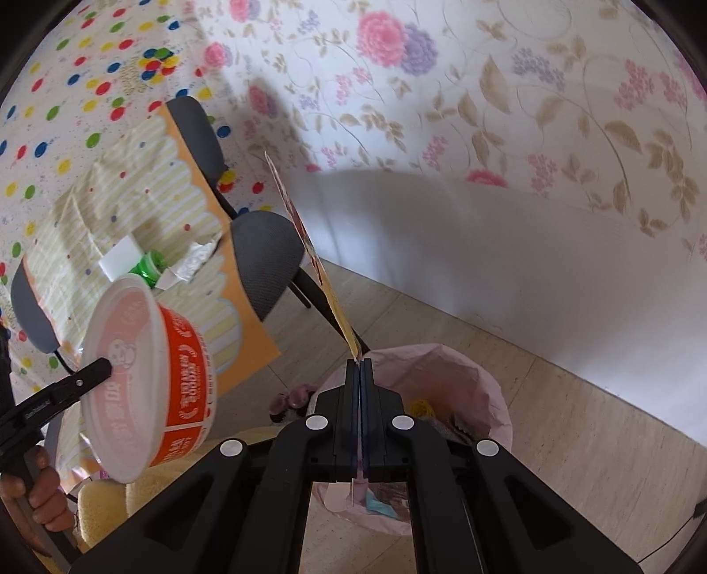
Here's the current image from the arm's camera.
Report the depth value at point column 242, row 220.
44.8 centimeters.

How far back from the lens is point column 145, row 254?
45.4 centimeters.

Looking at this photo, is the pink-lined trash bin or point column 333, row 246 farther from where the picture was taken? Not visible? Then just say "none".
Point column 333, row 246.

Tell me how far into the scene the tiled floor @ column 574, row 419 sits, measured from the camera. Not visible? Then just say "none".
40.2 centimeters.

